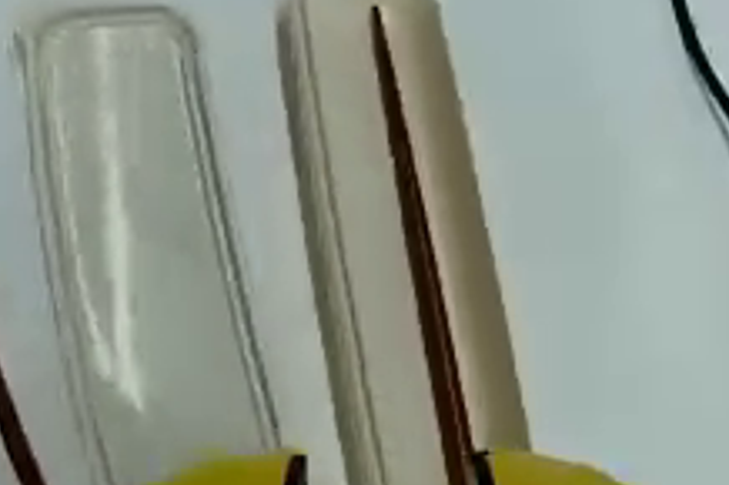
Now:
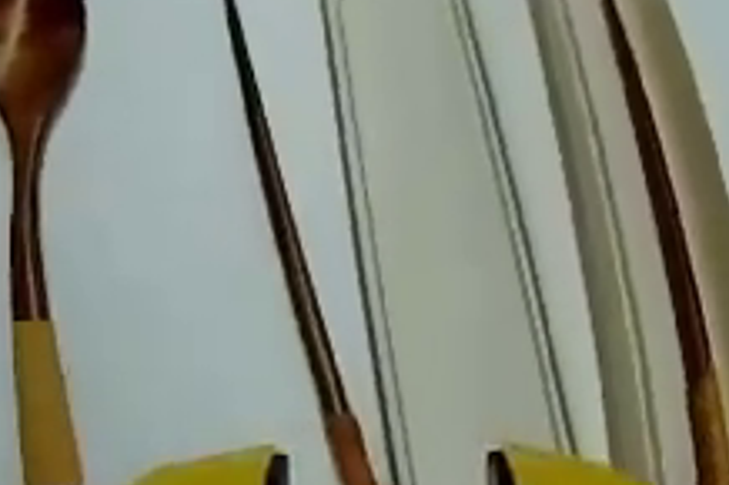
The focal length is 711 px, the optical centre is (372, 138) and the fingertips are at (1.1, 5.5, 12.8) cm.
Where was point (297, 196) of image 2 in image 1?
out of view
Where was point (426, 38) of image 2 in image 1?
[147, 119]
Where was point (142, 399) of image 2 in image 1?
out of view
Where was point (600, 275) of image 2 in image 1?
[342, 373]
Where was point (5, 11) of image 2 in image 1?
out of view
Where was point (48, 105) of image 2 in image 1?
out of view
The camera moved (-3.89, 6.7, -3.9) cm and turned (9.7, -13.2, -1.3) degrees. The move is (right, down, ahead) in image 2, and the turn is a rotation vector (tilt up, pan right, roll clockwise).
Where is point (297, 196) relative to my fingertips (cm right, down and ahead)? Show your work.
In image 1: out of view, so can't triangulate
Estimated depth ≈ 21.6 cm
Right of the camera = (x - centre x) * depth / focal length = (297 - 372) * 21.6 / 711 = -2.3 cm
Down from the camera = (y - centre y) * depth / focal length = (196 - 138) * 21.6 / 711 = 1.8 cm
Offset = (right, down, depth) - fingertips = (-2.3, 1.8, 21.6) - (1.1, 5.5, 12.8) = (-3.4, -3.7, 8.8) cm
Between the fingers? no
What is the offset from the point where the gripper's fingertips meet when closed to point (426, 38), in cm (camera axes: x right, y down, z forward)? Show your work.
In image 1: (147, 119)
Lens distortion: small
Without the rotation = (147, 119) rotated by (-9.7, 13.2, 1.3) degrees = (316, 236)
Shift in y = 236 - 38 = 198 px
Pixels from centre = 236 - 138 = 98 px
Depth = (focal length * move down - pixels from centre * move ahead) / shift = (711 * 6.7 - 98 * (-3.9)) / 198 = (4763.7 - (-382.2)) / 198 = 5145.9 / 198 = 26.0 cm
Right of the camera = (x - centre x) * depth / focal length = (426 - 372) * 26.0 / 711 = 2.0 cm
Down from the camera = (y - centre y) * depth / focal length = (38 - 138) * 26.0 / 711 = -3.7 cm
Offset = (right, down, depth) - fingertips = (2.0, -3.7, 26.0) - (1.1, 5.5, 12.8) = (0.9, -9.2, 13.2) cm
Between the fingers? no
